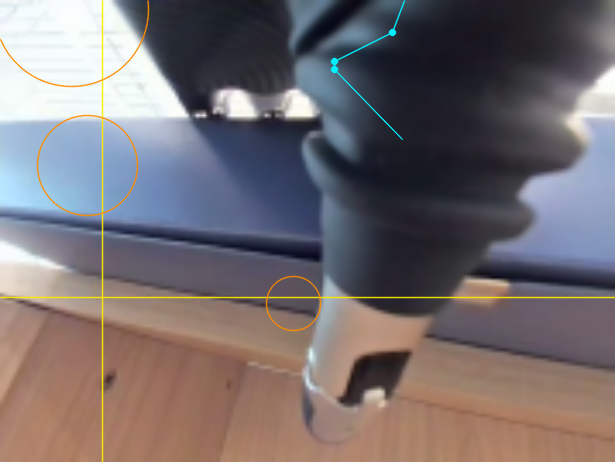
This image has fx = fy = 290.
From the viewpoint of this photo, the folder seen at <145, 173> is 4 inches away.
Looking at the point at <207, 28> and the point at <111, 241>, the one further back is the point at <111, 241>.
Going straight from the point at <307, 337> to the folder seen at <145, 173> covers 3 inches.
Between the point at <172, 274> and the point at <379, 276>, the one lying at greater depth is the point at <172, 274>.
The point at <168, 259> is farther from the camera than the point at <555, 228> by 1 inch.
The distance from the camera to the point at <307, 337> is 5 inches.
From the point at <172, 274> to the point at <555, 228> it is 5 inches.
